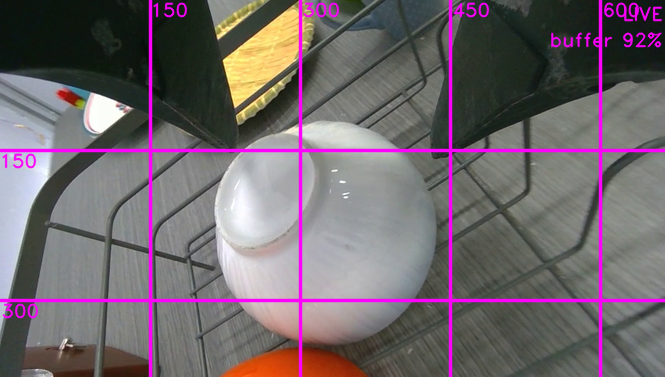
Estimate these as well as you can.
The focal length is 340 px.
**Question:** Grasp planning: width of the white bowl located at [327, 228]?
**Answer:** 10.5 cm

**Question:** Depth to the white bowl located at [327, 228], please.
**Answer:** 13.2 cm

